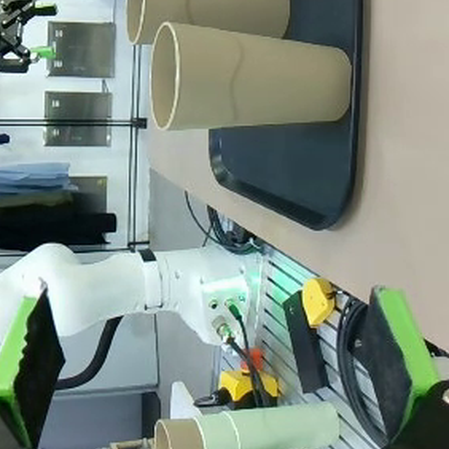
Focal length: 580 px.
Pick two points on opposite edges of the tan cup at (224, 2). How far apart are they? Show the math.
Actual span ≈ 16.9 cm
Endpoints: (128, 2), (288, 2)
Apparent span = 288 - 128 = 160 px
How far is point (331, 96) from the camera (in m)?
0.473
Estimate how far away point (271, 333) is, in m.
0.937
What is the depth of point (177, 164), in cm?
96.8
